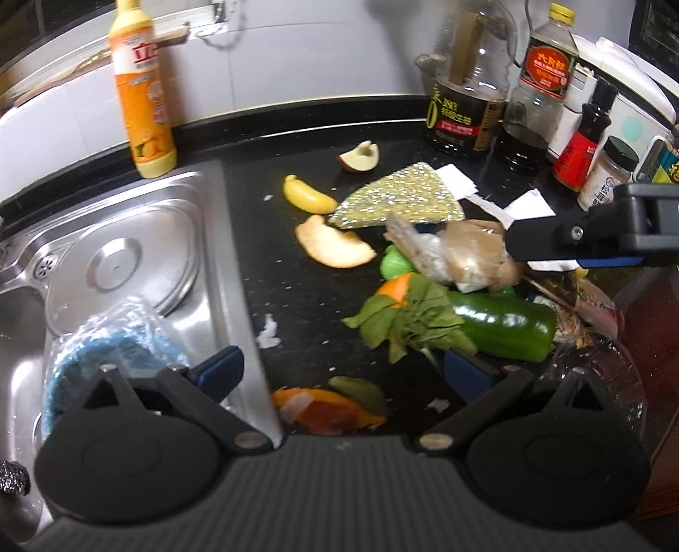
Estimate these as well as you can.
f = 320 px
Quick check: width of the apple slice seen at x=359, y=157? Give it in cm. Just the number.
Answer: 3
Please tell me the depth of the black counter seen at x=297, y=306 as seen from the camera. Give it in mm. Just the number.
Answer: 241
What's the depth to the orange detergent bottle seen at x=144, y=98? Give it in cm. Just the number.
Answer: 26
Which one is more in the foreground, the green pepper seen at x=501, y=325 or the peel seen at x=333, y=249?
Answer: green pepper
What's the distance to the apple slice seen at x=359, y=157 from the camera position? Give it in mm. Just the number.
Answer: 342
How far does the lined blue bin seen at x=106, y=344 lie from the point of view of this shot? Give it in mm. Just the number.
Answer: 205
